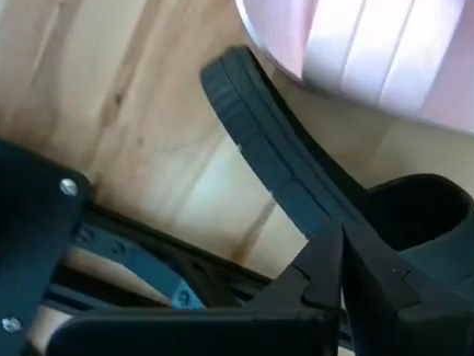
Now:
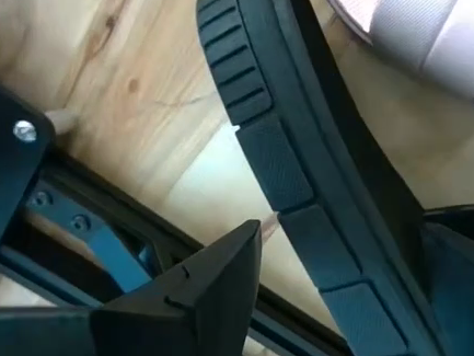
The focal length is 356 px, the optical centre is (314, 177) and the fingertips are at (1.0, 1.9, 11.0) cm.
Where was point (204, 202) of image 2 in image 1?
[205, 216]
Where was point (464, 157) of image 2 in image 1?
[385, 148]
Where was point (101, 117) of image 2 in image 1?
[117, 169]
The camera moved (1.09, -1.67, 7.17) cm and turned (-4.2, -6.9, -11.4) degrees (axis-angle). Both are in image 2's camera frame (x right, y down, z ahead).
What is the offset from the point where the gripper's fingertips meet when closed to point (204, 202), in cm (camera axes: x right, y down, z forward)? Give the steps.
In image 1: (205, 216)
Lens distortion: small
Without the rotation = (205, 216) rotated by (4.2, 6.9, 11.4) degrees = (248, 172)
Parallax in x = 248 − 204 = 44 px
Pixels from centre = 248 − 314 = -66 px
Depth = (focal length × move right − pixels from centre × move ahead) ÷ parallax = (356 × 1.09 − (-66) × 7.17) ÷ 44 = (388.04 − (-473.22)) ÷ 44 = 861.26 ÷ 44 = 19.6 cm
Right of the camera = (x − centre x) × depth ÷ focal length = (204 − 314) × 19.6 ÷ 356 = -6.1 cm
Down from the camera = (y − centre y) × depth ÷ focal length = (202 − 177) × 19.6 ÷ 356 = 1.4 cm
From the fingertips = (right, down, depth) − fingertips = (-6.1, 1.4, 19.6) − (1.0, 1.9, 11.0) = (-7.1, -0.5, 8.6) cm
Between the fingers? no
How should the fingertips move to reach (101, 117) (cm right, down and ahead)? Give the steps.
In image 1: (117, 169)
Lens distortion: small
Without the rotation = (117, 169) rotated by (4.2, 6.9, 11.4) degrees = (176, 111)
Parallax in x = 176 − 101 = 75 px
Pixels from centre = 176 − 314 = -138 px
Depth = (focal length × move right − pixels from centre × move ahead) ÷ parallax = (356 × 1.09 − (-138) × 7.17) ÷ 75 = (388.04 − (-989.46)) ÷ 75 = 1377.5 ÷ 75 = 18.4 cm
Right of the camera ≈ -11.2 cm
Down from the camera ≈ -3.1 cm
From the fingertips = (right, down, depth) − fingertips = (-11.2, -3.1, 18.4) − (1.0, 1.9, 11.0) = (-12.2, -5.0, 7.4) cm
Between the fingers? no
